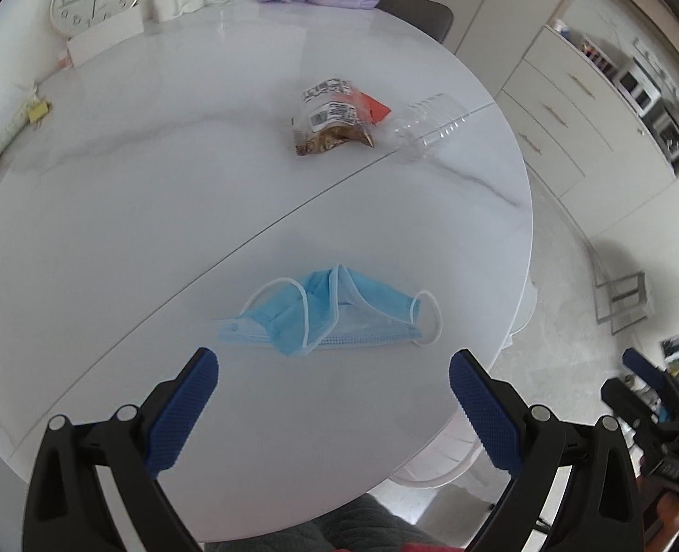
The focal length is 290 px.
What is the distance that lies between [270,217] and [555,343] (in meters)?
1.581

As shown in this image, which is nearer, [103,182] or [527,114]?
[103,182]

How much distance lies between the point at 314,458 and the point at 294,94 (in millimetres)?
413

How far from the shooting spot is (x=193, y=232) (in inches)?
9.38

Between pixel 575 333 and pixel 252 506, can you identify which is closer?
pixel 252 506

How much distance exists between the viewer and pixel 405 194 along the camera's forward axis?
0.980 feet

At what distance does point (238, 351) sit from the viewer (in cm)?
21.3

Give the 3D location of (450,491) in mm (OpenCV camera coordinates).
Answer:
(448, 857, 847)

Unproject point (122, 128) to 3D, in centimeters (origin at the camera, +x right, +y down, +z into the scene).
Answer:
(-28.6, -19.6, 26.3)

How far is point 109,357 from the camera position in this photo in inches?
7.24

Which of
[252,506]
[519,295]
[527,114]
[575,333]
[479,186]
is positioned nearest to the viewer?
[252,506]

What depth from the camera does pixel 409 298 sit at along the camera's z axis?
0.724 feet

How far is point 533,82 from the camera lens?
1.164m

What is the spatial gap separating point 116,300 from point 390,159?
0.324 meters

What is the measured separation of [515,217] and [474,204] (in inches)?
2.91

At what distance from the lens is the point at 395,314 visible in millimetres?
208

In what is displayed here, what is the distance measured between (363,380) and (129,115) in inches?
17.30

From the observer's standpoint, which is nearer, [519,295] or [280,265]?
[280,265]

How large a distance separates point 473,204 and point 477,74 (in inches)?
72.90

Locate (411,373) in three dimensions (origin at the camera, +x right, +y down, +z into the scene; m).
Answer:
(0.063, 0.085, 0.235)

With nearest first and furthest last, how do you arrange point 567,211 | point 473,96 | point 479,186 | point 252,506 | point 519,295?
point 252,506
point 519,295
point 479,186
point 473,96
point 567,211

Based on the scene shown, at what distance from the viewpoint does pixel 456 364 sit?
0.342 ft

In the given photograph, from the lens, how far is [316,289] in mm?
211
